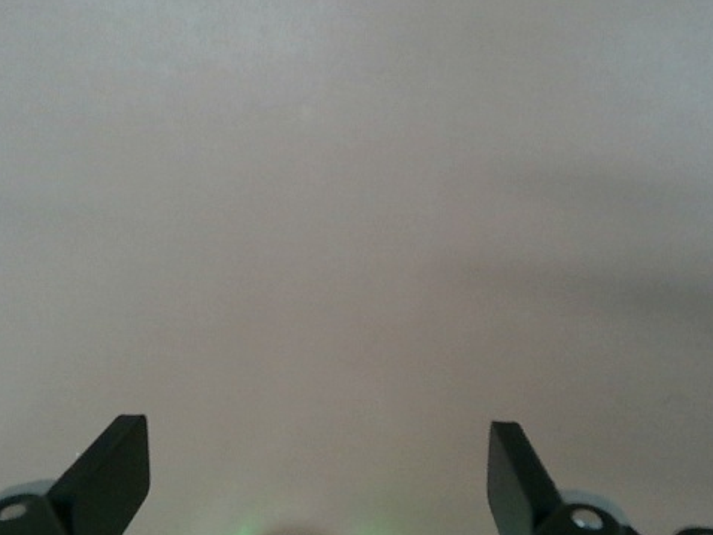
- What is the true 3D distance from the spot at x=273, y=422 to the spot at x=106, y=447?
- 0.544 metres
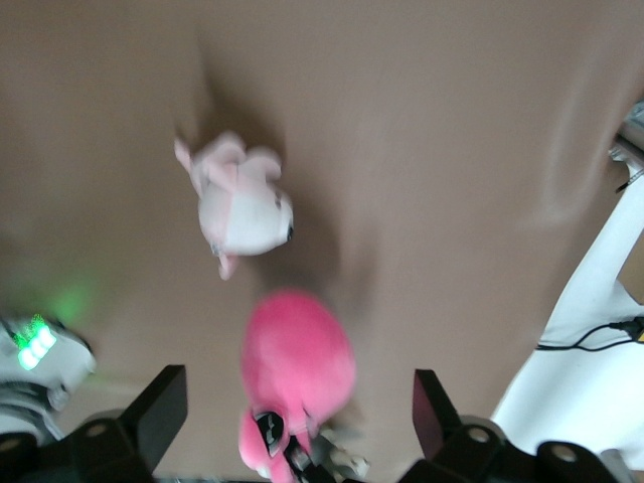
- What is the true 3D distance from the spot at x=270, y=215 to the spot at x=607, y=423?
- 1.003 metres
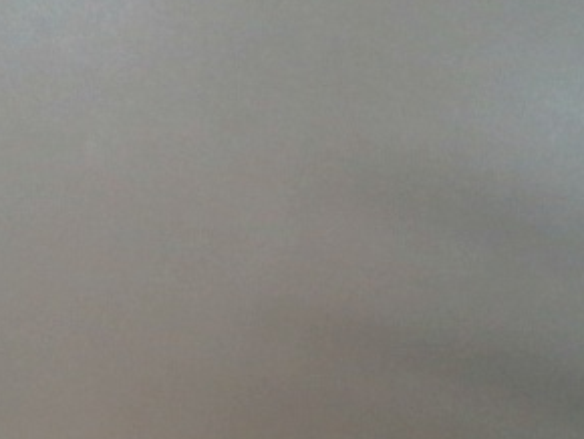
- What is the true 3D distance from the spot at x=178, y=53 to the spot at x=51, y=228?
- 0.151 metres
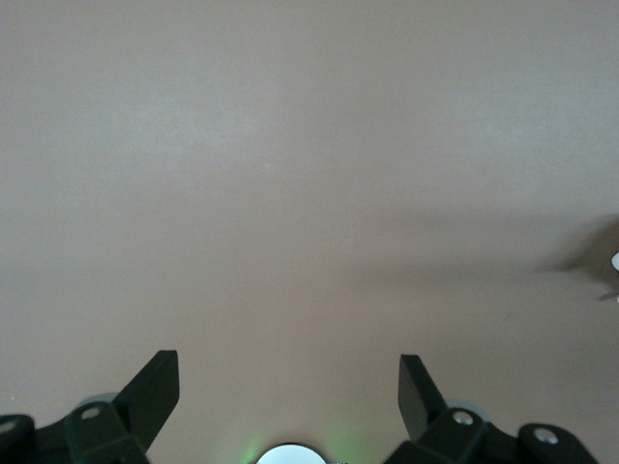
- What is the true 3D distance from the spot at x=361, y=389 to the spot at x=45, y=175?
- 0.642 metres
